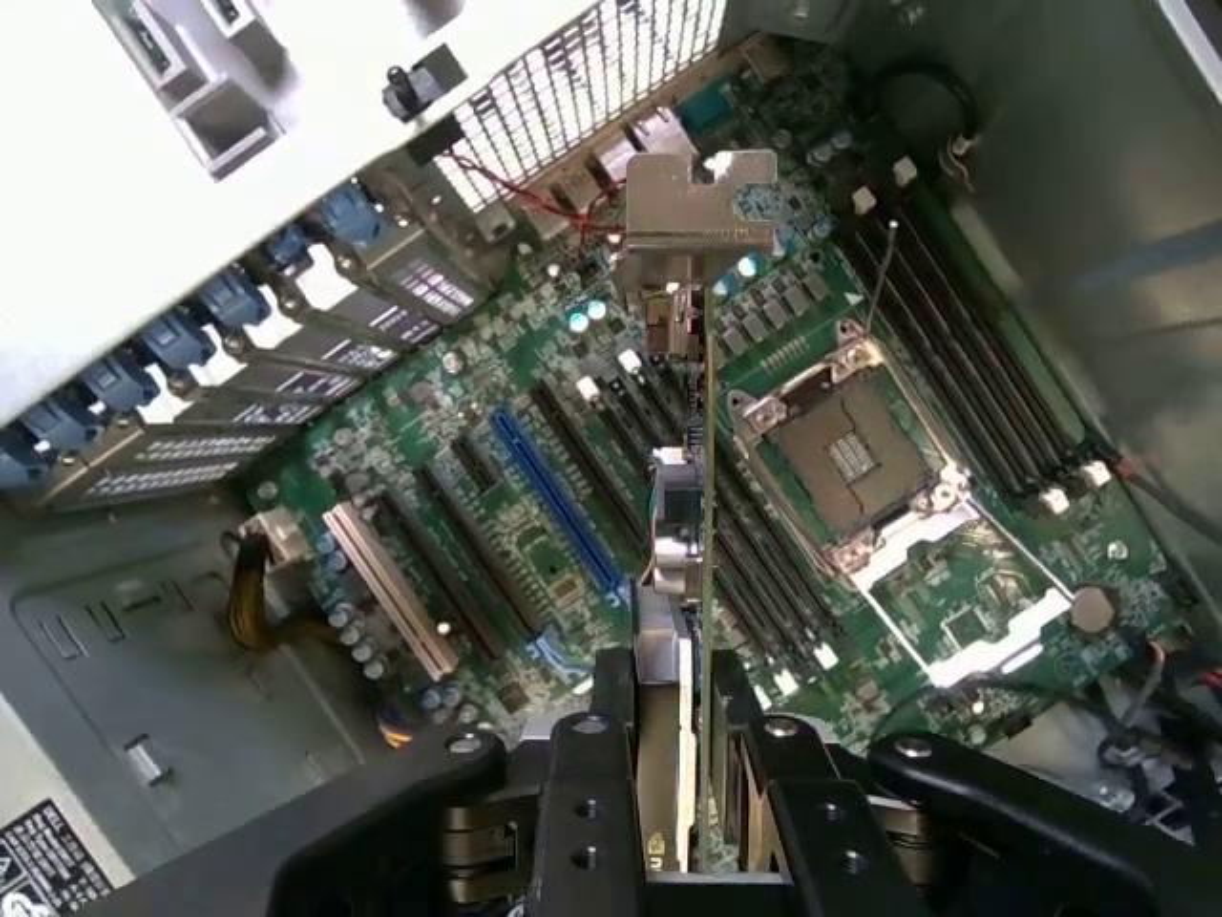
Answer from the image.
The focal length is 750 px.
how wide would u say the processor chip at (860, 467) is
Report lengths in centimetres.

Just about 4.6 centimetres.

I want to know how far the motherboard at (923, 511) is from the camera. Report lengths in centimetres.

Around 31.7 centimetres.

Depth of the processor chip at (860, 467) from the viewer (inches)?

It's 12.6 inches away.

